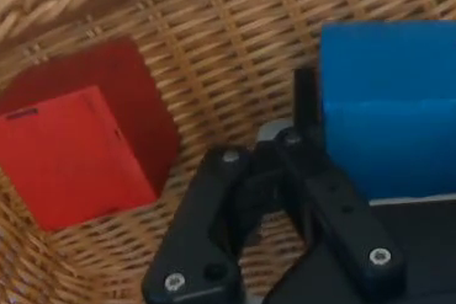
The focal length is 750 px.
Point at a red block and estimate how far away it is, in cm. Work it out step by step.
Pixel: (83, 134)
Endpoints: (8, 175), (162, 100)
Apparent size = sqrt((162 - 8)^2 + (175 - 100)^2) = 171 px
True size ≈ 6.6 cm
Distance from the camera = focal length * true size / apparent size = 750 * 6.6 / 171 = 28.9 cm
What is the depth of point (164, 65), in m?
0.31
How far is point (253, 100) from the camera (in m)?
0.31
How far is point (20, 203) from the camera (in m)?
0.35
